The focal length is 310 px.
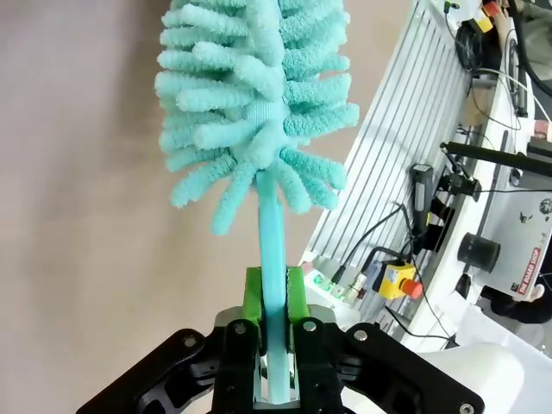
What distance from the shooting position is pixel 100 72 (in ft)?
0.56

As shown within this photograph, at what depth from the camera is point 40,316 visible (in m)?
0.18

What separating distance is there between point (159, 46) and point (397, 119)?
51.0 cm

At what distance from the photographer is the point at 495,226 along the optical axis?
0.83m

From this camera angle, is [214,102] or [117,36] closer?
[214,102]

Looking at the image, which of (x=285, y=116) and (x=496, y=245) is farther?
(x=496, y=245)

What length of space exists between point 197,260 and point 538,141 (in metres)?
1.34

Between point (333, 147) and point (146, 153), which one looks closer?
point (146, 153)

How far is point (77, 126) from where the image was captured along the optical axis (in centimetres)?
17.1

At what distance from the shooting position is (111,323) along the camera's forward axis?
22.2 centimetres

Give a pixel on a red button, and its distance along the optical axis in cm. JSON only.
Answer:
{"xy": [412, 288], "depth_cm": 62.7}

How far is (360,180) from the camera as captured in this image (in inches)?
22.06

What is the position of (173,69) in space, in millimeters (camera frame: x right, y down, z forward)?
(-41, -57, 111)

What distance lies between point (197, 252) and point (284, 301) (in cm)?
14.7

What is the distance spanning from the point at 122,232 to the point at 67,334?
0.331 ft

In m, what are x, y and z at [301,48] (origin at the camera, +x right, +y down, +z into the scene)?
(0.009, -0.063, 0.110)

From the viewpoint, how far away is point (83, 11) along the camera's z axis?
14.6cm

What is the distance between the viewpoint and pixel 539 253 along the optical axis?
2.234ft
